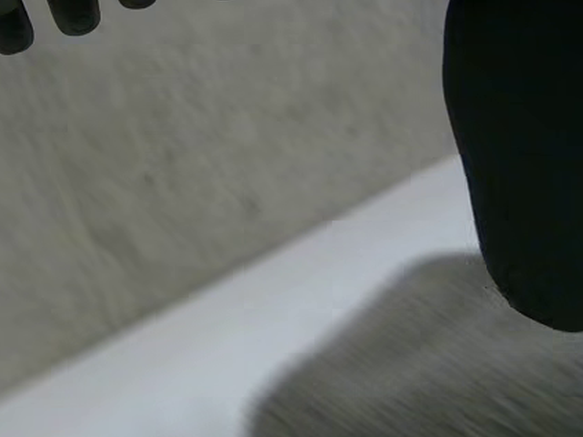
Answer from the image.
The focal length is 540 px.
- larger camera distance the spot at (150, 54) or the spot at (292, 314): spot at (150, 54)
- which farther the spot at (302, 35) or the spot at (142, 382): spot at (302, 35)
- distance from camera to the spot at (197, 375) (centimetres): 43.6
